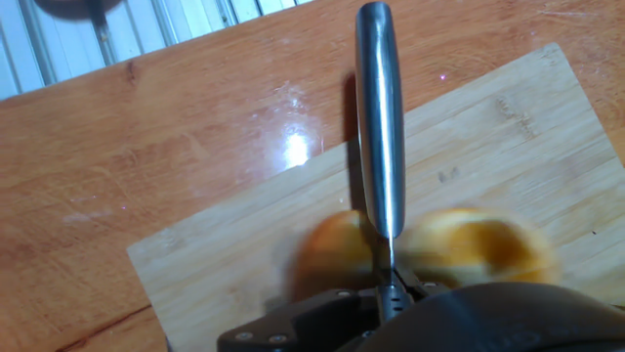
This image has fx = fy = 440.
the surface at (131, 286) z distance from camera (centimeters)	31
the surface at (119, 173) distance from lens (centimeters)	31
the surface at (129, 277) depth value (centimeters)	31
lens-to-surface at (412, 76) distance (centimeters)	33
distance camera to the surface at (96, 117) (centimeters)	31
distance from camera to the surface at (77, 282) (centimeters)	31
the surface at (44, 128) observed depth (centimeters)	31
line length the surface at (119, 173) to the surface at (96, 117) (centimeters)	4
